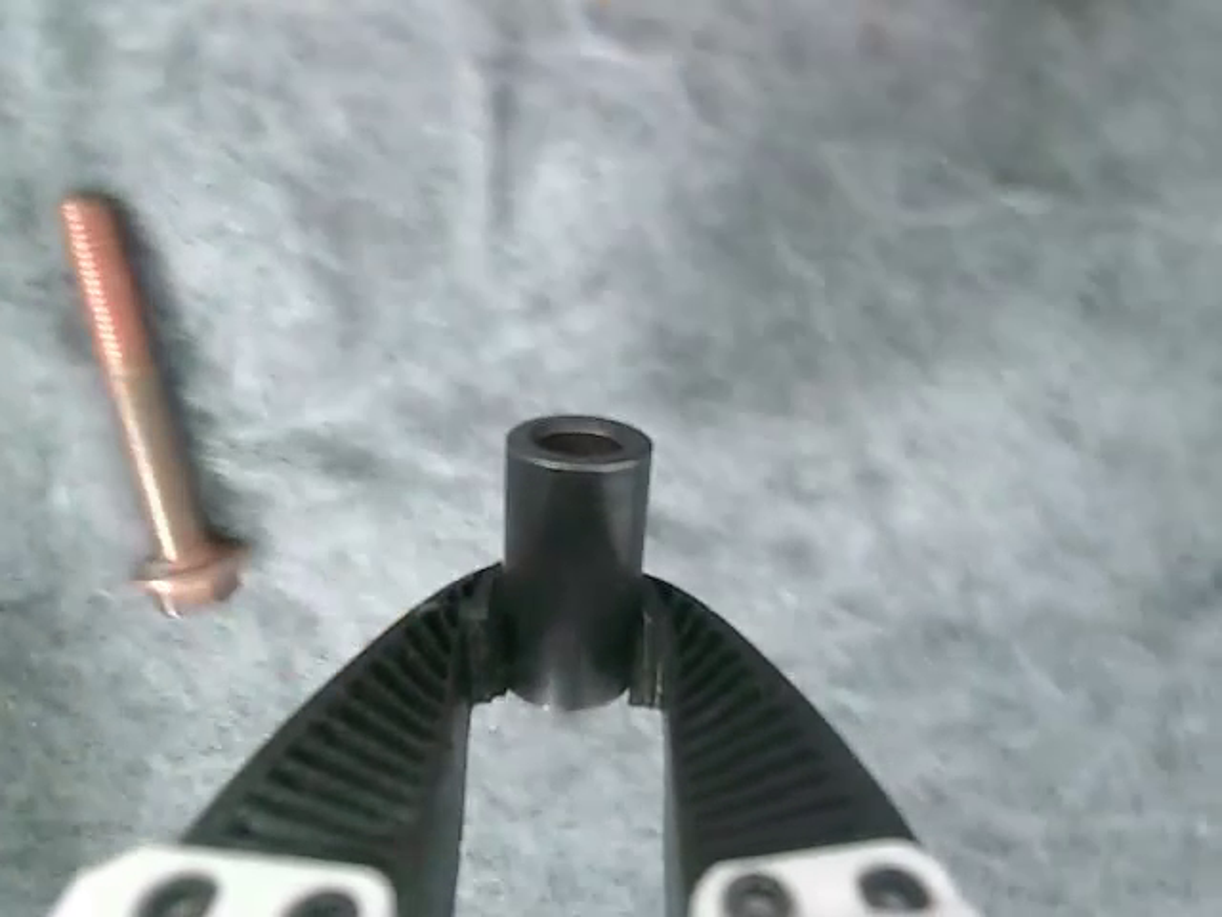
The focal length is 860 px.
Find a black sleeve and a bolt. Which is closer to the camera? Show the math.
Black sleeve: at (577, 545), depth ≈ 10.7 cm
Bolt: at (134, 402), depth ≈ 16.2 cm
Depths: 10.7 < 16.2
Closer to the camera: black sleeve
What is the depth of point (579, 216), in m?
0.15
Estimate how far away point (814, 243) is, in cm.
14.8
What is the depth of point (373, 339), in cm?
15.7
